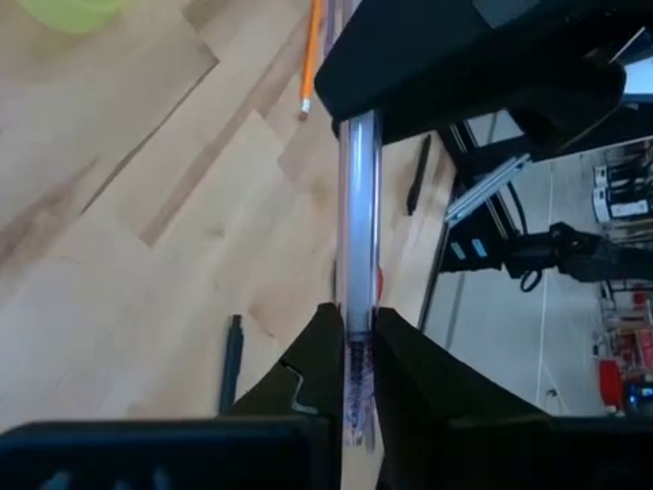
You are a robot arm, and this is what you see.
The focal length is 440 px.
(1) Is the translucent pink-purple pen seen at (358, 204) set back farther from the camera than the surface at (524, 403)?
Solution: Yes
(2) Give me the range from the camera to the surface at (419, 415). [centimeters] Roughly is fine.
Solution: 6
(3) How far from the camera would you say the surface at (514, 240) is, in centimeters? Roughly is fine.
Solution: 80
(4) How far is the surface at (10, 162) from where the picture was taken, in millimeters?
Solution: 218
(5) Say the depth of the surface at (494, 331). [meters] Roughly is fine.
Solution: 2.99
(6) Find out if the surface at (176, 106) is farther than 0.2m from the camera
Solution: Yes
